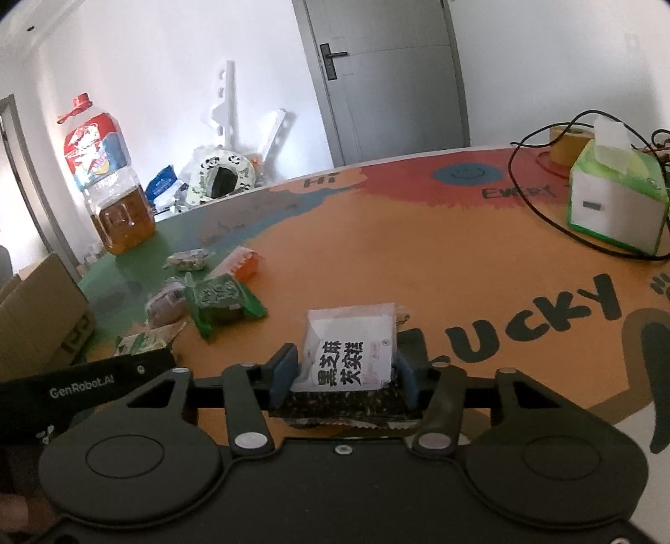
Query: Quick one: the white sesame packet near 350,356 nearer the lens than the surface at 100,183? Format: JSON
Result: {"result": true}
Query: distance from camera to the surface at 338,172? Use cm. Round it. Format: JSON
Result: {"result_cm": 48}
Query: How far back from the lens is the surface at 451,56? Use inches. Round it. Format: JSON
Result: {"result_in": 55}
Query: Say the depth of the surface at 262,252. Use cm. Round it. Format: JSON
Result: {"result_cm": 31}
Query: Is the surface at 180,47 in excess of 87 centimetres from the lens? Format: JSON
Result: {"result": true}
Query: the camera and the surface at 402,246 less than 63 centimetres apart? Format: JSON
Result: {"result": true}
